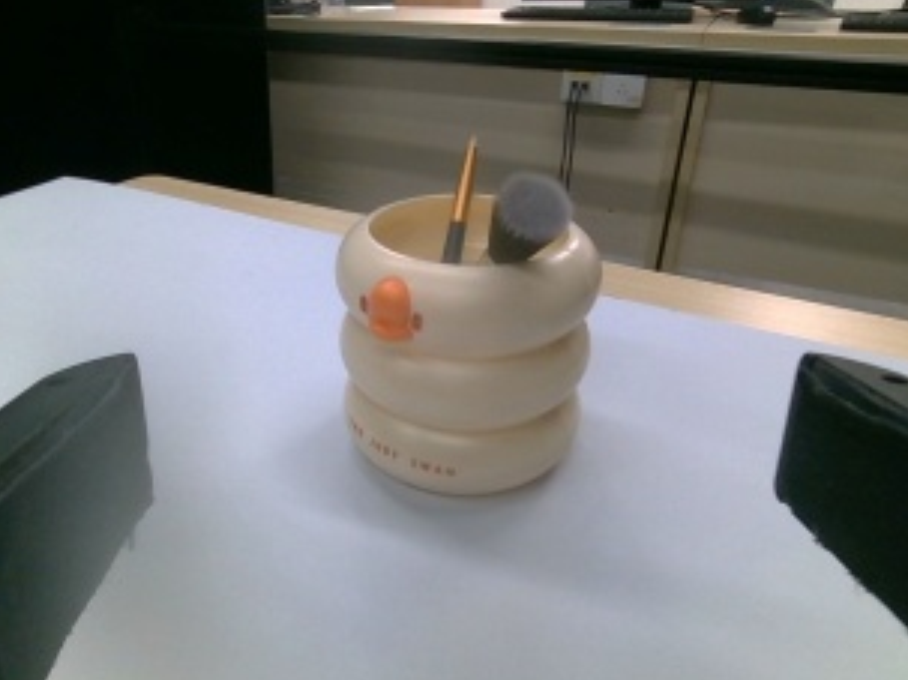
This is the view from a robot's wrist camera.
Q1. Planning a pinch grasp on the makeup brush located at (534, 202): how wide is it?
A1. 0.022 metres.

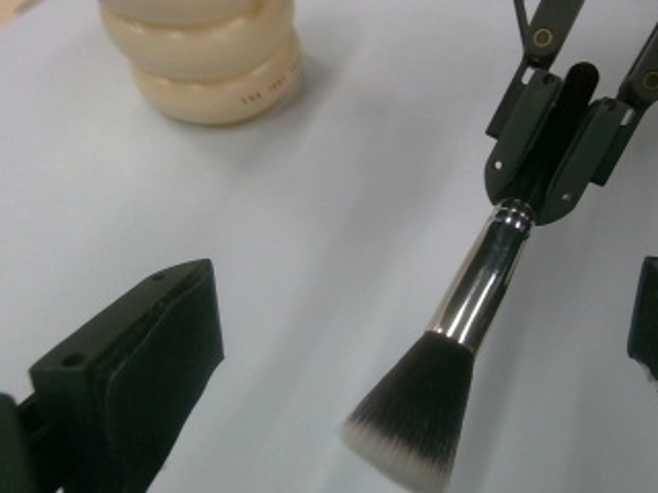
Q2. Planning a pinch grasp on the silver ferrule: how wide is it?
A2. 0.012 metres.

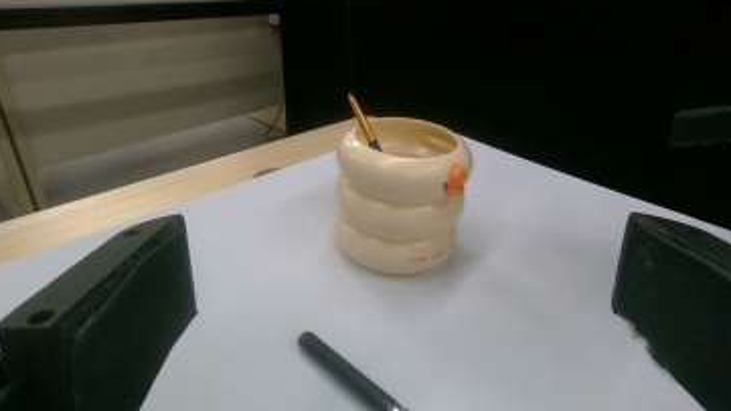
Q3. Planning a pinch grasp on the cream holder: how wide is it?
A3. 0.093 metres.

